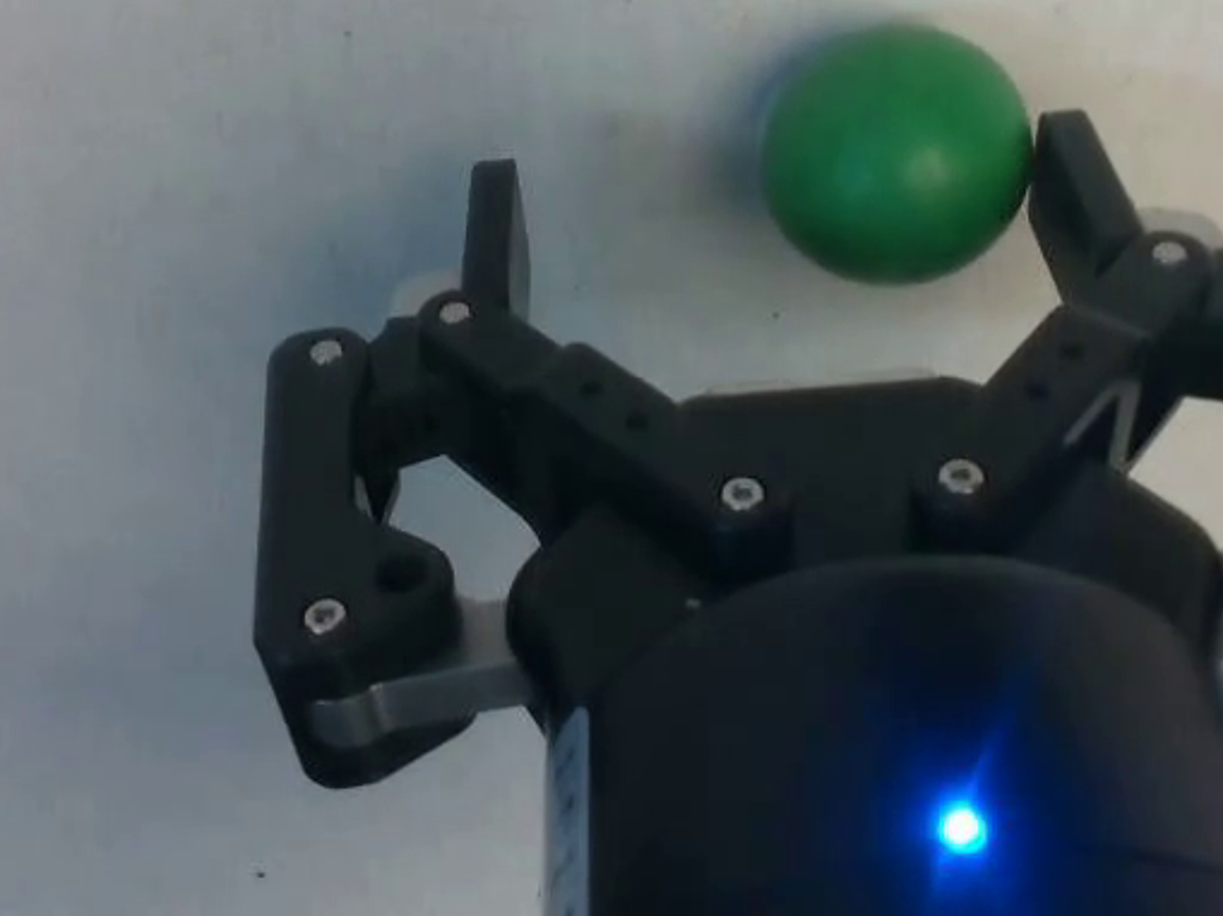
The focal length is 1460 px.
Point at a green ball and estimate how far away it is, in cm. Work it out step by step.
Pixel: (899, 133)
Endpoints: (765, 153), (1029, 153)
Apparent size = 1029 - 765 = 264 px
Real size ≈ 4.2 cm
Distance from the camera = focal length * real size / apparent size = 1460 * 4.2 / 264 = 23.2 cm
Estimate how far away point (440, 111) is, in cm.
26.3
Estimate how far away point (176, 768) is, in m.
0.404
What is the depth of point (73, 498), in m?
0.331
